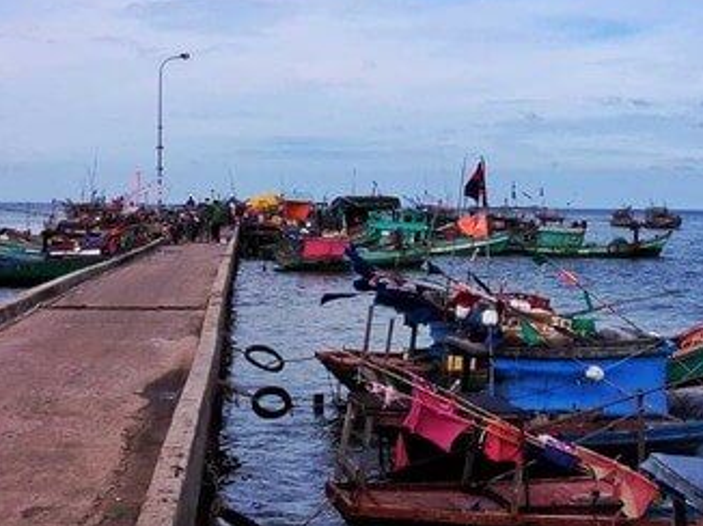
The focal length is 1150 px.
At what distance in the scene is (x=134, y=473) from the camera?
34.9 feet

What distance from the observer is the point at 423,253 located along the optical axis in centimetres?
5299

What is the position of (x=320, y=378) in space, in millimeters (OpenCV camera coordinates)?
(-674, 2566, 26168)

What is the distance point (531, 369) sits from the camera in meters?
18.0

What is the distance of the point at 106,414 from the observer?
521 inches

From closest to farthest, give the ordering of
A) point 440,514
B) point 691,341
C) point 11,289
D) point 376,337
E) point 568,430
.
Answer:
1. point 440,514
2. point 568,430
3. point 691,341
4. point 376,337
5. point 11,289

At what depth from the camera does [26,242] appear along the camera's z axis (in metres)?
58.2

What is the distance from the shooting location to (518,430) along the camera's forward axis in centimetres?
1244

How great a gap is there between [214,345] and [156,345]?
176 centimetres

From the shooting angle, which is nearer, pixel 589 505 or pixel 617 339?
pixel 589 505

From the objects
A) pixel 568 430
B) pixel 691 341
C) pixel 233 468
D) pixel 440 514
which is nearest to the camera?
pixel 440 514

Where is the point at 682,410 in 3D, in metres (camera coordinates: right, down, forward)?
(4.95, 2.20, 17.18)

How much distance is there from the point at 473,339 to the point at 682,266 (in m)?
57.5

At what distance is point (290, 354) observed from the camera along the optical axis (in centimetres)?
3041

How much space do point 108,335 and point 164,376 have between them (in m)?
4.58

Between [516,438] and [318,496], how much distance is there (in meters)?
4.77

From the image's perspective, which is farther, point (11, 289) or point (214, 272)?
point (11, 289)

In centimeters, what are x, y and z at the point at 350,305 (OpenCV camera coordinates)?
(0, 152, 4240)

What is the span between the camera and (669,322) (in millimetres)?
39413

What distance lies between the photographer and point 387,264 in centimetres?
5362

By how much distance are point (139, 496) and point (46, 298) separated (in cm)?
1799

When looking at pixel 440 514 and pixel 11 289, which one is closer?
pixel 440 514

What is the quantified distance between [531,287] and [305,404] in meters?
31.4
